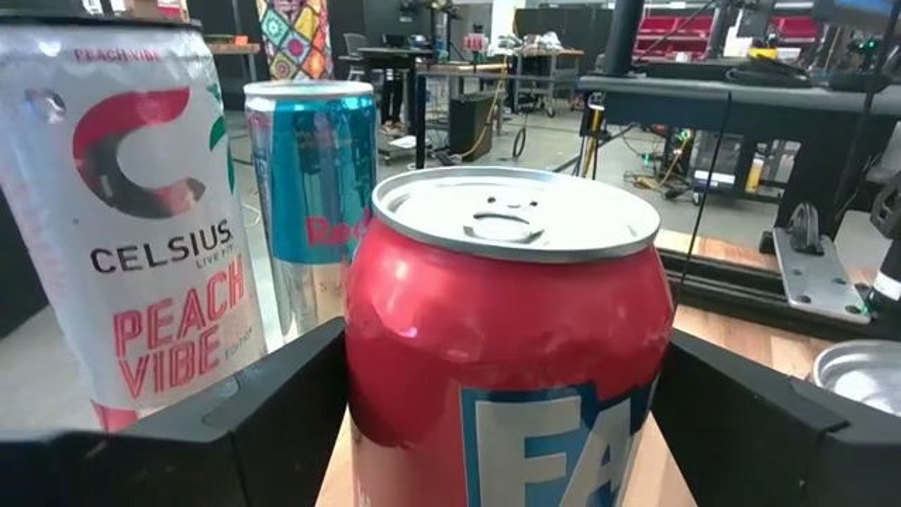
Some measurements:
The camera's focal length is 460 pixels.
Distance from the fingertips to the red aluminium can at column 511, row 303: 4.5 centimeters.
